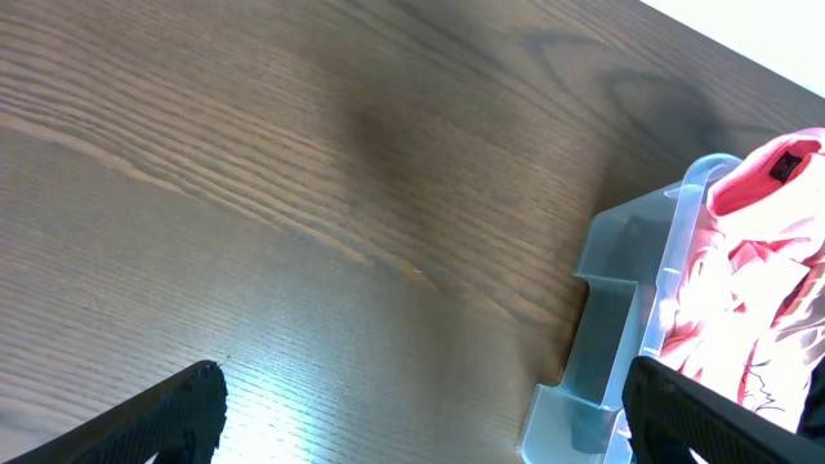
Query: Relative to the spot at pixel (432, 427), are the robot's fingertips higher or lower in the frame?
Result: higher
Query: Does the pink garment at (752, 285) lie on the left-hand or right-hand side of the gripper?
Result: right
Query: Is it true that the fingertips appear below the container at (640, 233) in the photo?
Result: yes
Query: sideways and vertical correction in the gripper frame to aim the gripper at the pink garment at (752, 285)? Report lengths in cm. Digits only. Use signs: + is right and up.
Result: +20.8, -6.9
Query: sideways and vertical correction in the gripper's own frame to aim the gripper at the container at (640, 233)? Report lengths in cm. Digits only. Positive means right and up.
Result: +17.6, -7.1
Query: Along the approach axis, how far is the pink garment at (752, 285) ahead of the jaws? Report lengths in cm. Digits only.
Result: 14.5
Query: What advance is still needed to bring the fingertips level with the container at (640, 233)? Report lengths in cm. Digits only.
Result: 22.1
